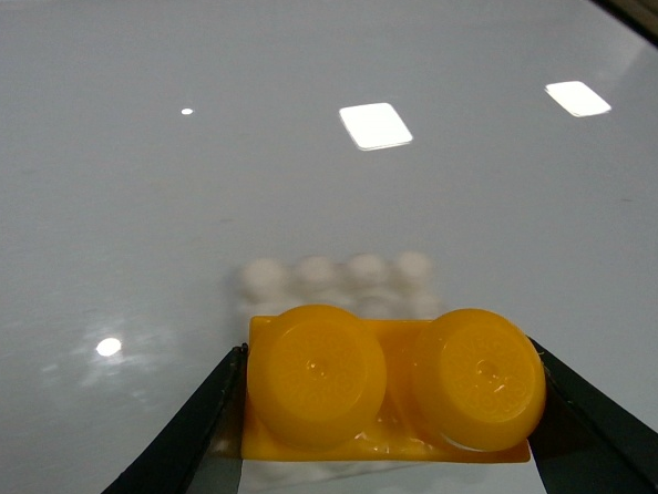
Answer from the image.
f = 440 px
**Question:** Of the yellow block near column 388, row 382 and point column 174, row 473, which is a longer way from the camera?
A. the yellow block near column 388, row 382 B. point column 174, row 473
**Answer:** A

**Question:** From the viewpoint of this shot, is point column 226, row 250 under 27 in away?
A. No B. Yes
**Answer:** B

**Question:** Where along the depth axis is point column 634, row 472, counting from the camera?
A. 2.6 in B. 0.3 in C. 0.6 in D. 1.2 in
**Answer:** A

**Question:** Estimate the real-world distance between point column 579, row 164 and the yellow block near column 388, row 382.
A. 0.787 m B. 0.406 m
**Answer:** B

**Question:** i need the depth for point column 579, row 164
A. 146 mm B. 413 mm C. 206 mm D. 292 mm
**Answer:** B

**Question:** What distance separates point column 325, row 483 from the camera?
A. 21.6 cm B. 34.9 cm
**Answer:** A

